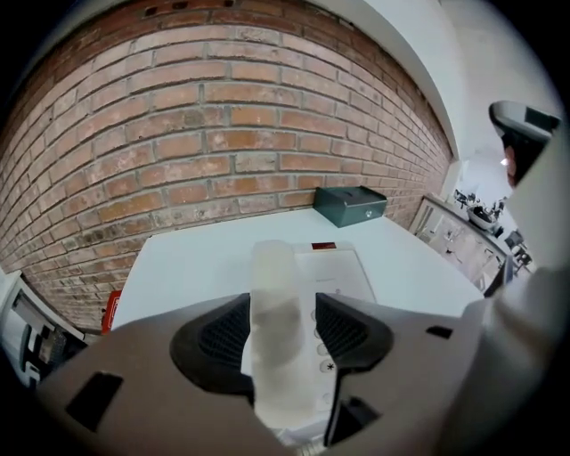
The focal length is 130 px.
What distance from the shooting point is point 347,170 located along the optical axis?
46.6 cm

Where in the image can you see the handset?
[274, 312]

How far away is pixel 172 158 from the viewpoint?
0.240m

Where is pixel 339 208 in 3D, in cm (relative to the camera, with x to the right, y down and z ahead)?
(15.7, -5.6, 36.9)

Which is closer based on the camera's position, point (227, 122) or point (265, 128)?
point (227, 122)

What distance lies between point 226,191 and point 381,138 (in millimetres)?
656

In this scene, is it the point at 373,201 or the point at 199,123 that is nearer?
the point at 199,123

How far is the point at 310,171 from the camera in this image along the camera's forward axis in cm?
40.9

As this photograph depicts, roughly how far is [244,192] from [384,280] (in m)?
0.408

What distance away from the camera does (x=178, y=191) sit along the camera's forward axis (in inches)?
11.24

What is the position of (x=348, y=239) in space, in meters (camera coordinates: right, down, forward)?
(0.174, 0.030, 0.347)

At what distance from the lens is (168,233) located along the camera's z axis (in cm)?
31.6

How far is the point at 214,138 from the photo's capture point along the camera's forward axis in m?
0.260

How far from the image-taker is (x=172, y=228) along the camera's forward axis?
322 mm

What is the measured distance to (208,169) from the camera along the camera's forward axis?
293 millimetres

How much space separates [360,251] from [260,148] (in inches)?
14.43

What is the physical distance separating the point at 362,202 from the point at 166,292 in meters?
0.540

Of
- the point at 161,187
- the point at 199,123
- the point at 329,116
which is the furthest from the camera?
the point at 329,116
